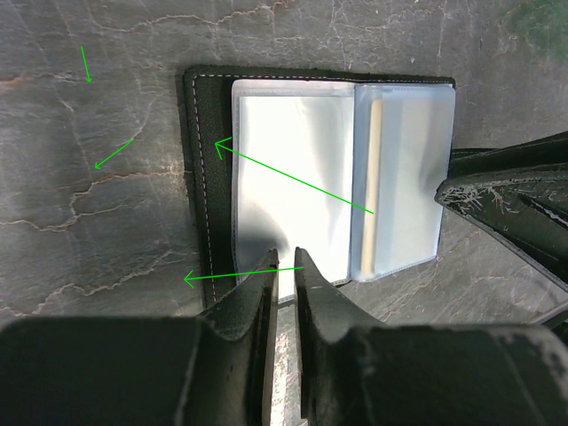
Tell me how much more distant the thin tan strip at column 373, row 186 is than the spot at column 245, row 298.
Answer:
2.8 inches
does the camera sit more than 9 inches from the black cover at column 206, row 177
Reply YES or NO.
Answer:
NO
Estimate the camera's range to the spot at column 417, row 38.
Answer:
7.0 inches
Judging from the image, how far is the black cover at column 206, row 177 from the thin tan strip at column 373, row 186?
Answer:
3.1 inches
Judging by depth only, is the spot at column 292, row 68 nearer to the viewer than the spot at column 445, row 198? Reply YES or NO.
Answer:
YES
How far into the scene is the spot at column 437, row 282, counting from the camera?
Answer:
9.7 inches
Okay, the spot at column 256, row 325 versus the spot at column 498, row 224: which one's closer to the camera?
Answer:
the spot at column 256, row 325
